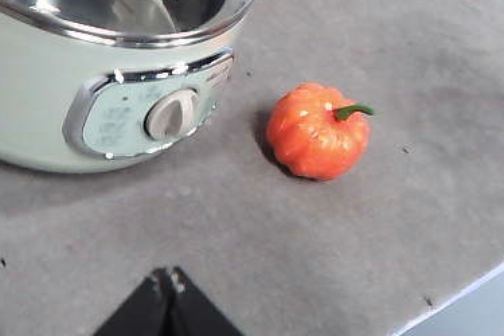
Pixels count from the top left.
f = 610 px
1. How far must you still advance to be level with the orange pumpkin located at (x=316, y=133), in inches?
I'd say 13.3 in.
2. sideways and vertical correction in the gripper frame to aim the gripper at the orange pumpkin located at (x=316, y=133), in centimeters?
Shift 11.6 cm to the right and 7.2 cm down.
